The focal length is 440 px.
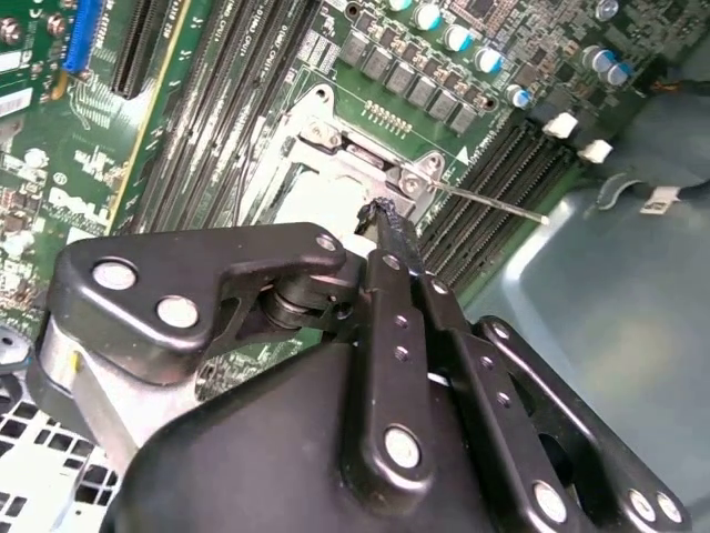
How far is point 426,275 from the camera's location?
0.454ft

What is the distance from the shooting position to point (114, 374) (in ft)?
0.23

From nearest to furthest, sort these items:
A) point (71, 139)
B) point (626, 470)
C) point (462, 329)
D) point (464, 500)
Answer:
point (464, 500) → point (626, 470) → point (462, 329) → point (71, 139)

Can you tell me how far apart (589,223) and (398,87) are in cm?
10.4

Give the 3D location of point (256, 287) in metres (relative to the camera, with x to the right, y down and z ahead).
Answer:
(-0.022, 0.005, 0.100)

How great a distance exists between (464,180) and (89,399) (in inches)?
6.68

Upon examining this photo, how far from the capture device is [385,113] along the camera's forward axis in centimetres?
18.3

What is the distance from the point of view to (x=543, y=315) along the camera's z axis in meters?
0.19

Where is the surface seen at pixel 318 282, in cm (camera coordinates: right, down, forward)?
(-0.9, 0.5, 11.2)

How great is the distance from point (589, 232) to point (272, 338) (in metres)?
0.15

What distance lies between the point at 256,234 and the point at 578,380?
133mm

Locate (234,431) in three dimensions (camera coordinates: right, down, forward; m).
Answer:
(-0.017, 0.024, 0.063)

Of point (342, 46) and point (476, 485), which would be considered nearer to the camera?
point (476, 485)

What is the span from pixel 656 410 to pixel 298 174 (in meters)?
0.15

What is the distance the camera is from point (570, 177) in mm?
200

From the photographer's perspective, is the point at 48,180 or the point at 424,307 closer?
the point at 424,307

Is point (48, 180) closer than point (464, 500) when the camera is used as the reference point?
No

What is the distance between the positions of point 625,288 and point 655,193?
0.04m

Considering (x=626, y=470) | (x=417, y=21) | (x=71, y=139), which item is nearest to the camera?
(x=626, y=470)

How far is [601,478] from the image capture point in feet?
0.29

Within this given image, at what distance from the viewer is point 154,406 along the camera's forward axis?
69 mm

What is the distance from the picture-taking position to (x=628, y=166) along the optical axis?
0.18 metres

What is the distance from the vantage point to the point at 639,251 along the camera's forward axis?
0.541 ft
